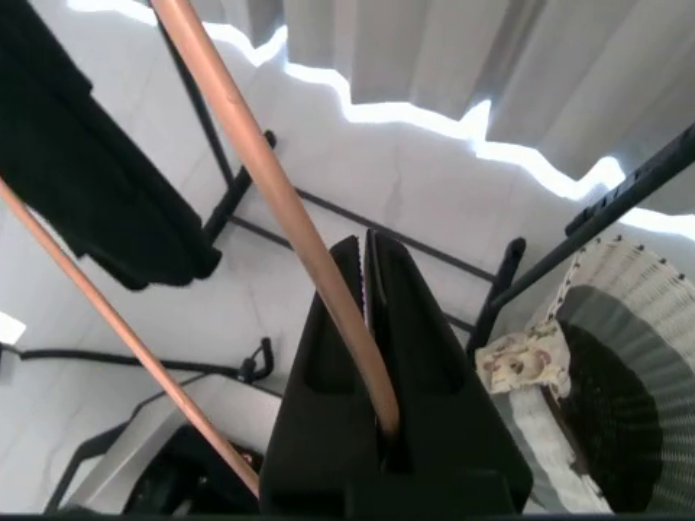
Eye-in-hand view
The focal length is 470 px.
In camera coordinates, the point at [131, 473] has a depth of 768 millimetres.
The range from the camera to the point at [500, 330] is 1141 millimetres.
The point at [430, 83] has a depth from the camera of 1167 millimetres.
